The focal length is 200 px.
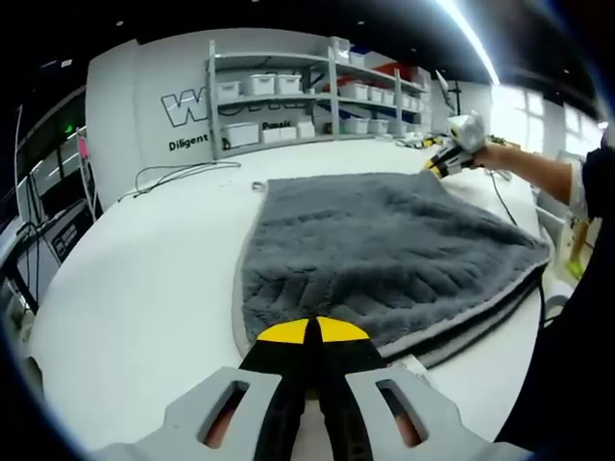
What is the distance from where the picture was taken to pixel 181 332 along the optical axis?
0.375 feet

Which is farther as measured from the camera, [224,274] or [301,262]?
[224,274]

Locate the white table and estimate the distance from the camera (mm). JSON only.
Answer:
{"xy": [143, 279], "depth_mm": 163}

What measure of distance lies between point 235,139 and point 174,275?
2.40m

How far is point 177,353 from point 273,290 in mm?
87

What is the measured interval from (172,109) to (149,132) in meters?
0.42

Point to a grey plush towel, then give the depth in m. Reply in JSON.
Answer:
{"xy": [384, 251], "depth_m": 0.166}

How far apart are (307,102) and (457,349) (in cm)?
327.8

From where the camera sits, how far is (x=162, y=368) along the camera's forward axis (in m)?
0.09

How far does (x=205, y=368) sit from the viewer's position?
0.09 m

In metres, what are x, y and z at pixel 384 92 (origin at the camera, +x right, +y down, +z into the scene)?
(1.242, -2.334, 2.720)

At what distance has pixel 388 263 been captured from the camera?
14.7 cm

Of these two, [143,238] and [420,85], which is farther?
[420,85]

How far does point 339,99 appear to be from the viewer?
2.37 meters

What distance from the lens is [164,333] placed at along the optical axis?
4.36 inches

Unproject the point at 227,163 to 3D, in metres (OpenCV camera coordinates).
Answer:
(-0.357, -0.280, 0.776)

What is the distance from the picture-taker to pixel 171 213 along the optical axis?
0.33 meters

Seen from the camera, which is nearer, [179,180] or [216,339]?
[216,339]

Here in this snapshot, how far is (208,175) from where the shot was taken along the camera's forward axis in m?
0.61
